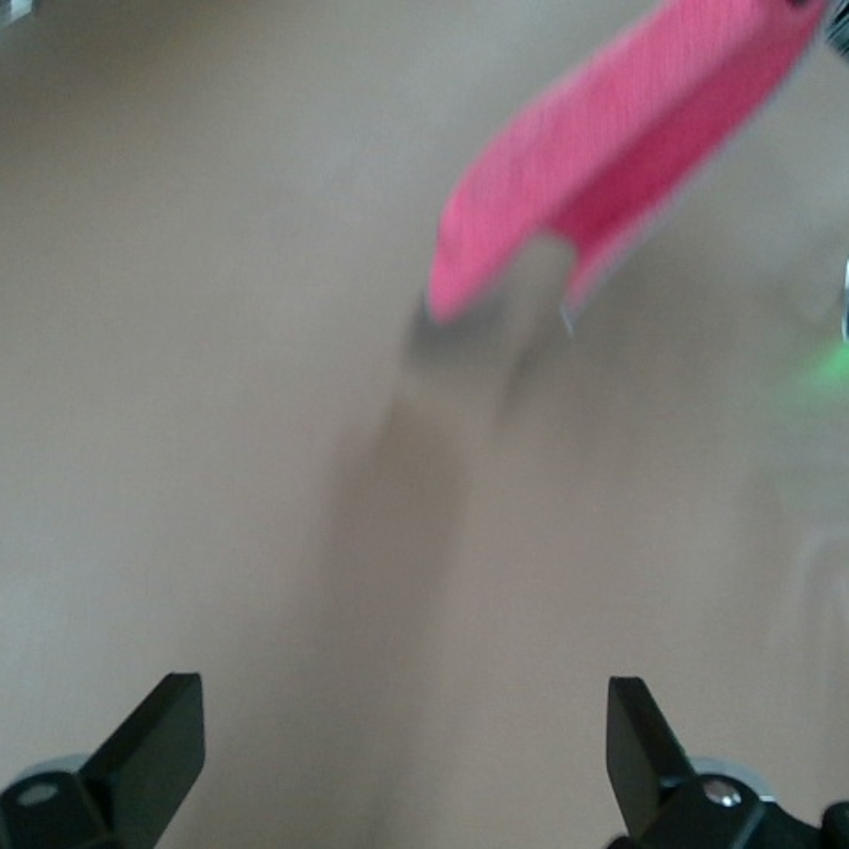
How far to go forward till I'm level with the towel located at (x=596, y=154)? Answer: 260 mm.
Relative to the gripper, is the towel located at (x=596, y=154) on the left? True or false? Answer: False.
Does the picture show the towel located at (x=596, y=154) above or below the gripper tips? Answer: Above.
